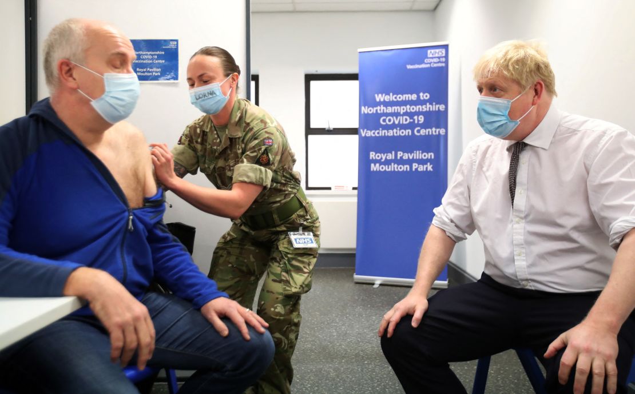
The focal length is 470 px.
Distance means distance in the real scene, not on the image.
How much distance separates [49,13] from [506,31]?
248 cm

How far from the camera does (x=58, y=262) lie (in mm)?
844

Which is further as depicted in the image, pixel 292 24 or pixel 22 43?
pixel 292 24

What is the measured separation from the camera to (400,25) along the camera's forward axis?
480 centimetres

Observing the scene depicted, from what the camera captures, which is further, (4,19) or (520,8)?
(520,8)

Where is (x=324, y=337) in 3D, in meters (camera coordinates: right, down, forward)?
(0.04, 0.79, 2.65)

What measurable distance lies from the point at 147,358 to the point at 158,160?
2.02ft

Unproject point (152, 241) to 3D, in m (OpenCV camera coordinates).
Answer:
(-0.44, 0.12, 1.25)

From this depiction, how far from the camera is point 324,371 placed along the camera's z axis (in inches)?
85.0

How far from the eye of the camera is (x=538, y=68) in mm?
1340

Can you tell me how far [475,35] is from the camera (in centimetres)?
351

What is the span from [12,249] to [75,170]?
0.20 metres

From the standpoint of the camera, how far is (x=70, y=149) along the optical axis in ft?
3.39

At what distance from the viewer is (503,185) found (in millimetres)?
1367

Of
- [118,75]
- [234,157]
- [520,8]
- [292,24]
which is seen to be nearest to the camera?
[118,75]

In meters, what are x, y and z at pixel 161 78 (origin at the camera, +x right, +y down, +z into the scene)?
(-0.67, -0.51, 2.04)

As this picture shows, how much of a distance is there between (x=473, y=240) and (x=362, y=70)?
166 centimetres

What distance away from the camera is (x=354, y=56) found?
482 centimetres

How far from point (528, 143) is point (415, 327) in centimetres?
62

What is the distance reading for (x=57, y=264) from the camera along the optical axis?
833mm

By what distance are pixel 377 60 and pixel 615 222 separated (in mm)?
3104

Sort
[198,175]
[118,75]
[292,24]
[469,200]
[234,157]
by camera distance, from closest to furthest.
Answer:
[118,75], [469,200], [234,157], [198,175], [292,24]
